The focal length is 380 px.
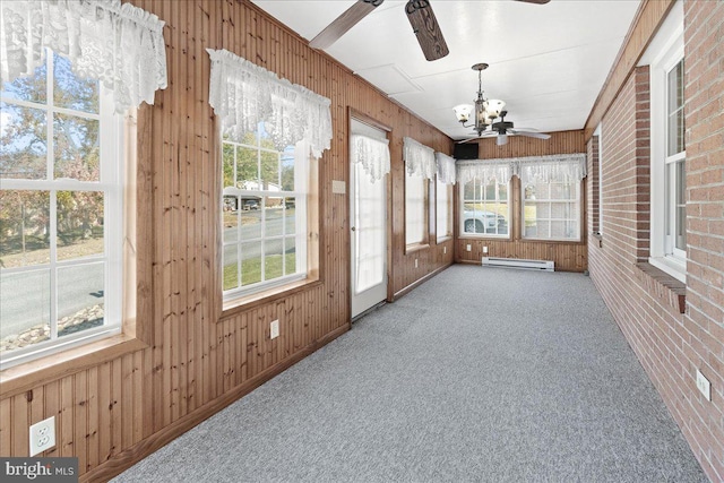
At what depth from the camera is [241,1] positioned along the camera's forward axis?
8.29 feet

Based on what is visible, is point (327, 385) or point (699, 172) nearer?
point (699, 172)

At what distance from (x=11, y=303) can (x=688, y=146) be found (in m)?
3.37

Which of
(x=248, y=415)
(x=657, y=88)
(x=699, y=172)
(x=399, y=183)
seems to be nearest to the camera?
(x=699, y=172)

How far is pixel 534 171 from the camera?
7.24 m

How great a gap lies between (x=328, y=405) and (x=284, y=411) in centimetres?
28

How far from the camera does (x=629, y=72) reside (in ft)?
10.5

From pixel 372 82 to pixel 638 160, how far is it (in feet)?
8.83

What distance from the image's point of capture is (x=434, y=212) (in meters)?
6.72

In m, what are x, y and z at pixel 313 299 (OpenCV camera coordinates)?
(-0.43, 0.52, 3.35)

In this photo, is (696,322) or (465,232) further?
(465,232)

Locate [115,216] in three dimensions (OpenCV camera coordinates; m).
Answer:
(-1.24, -0.13, 1.89)

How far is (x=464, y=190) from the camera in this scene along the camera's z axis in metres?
8.10

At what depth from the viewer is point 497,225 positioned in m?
7.86

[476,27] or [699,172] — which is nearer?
[699,172]

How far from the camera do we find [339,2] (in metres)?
2.60

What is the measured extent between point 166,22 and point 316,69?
58.6 inches

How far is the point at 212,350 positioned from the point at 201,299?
0.34 m

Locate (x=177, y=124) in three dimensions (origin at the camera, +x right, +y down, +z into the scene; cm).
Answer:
(-103, -65, 209)

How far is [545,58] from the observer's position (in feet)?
12.0

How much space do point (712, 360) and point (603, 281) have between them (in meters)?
3.59

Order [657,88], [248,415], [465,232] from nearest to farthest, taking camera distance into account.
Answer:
[248,415]
[657,88]
[465,232]

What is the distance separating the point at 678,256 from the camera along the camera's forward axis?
277cm
